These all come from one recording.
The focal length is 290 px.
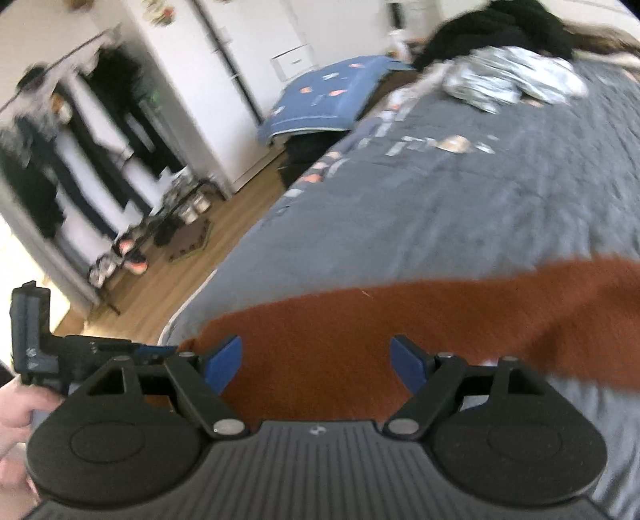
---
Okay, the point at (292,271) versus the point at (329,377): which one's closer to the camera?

point at (329,377)

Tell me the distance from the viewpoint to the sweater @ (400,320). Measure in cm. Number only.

26.2

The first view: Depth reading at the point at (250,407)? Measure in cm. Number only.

27.3

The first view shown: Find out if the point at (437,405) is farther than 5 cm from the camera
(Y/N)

Y

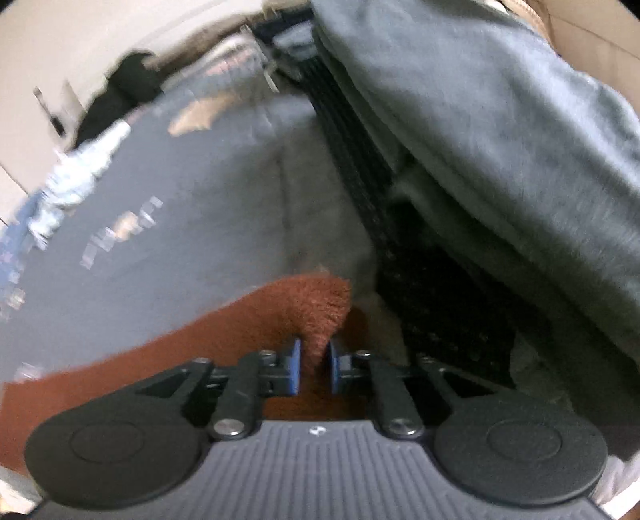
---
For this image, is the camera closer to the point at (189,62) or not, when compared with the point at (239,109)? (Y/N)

N

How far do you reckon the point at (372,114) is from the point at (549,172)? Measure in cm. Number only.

18.2

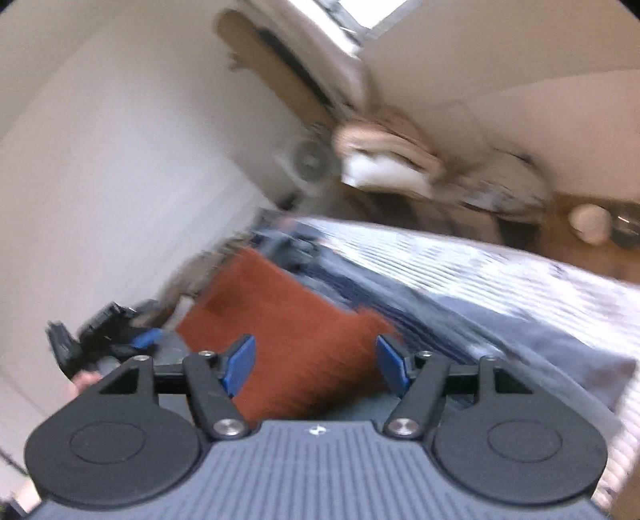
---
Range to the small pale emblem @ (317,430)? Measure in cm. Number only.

5.6

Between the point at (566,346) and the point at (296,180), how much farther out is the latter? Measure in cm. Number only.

144.4

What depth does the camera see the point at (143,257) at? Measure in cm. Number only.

167.9

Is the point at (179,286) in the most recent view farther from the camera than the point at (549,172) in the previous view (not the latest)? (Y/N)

Y

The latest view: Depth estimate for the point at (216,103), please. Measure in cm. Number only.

164.0

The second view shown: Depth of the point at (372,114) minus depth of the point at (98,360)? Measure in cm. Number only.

-6.0

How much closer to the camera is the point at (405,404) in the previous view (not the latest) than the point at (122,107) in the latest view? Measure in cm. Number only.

137.4

